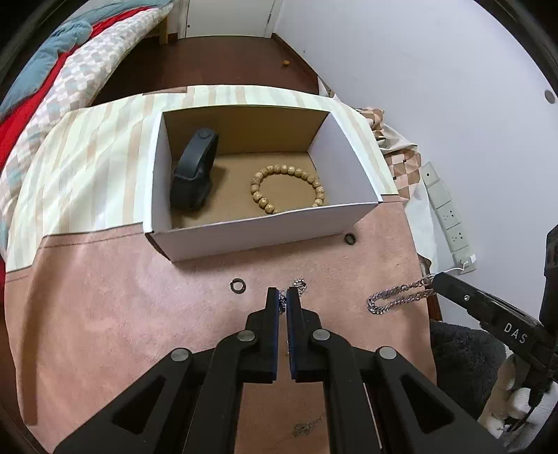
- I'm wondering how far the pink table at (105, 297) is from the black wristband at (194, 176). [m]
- 0.137 meters
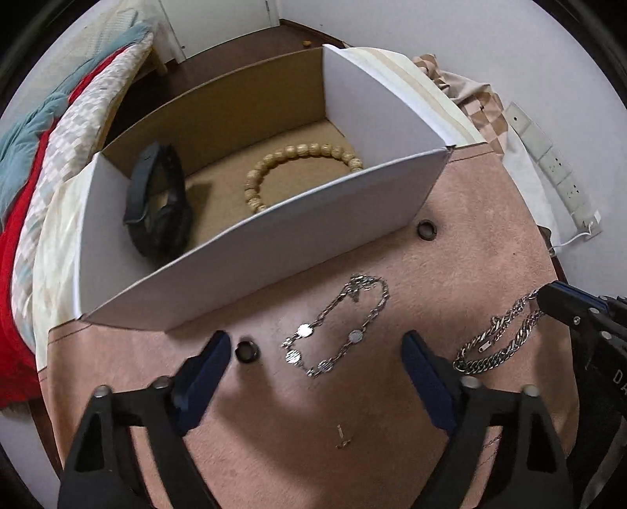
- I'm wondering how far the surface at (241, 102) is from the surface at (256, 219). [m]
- 0.119 meters
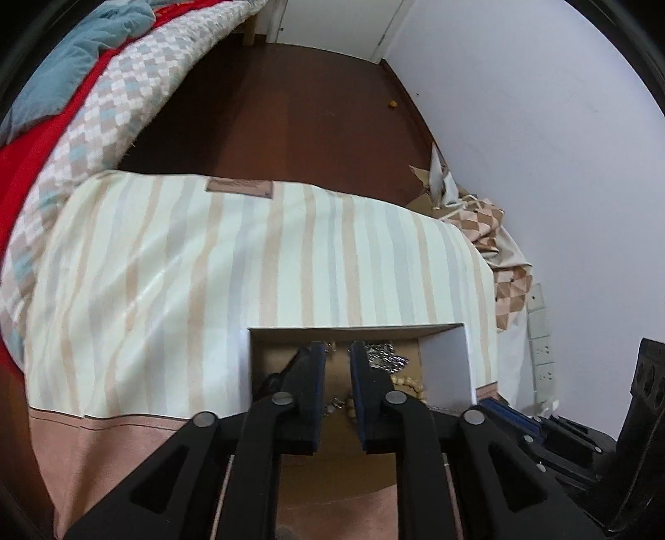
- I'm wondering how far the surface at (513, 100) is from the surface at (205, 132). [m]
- 1.213 meters
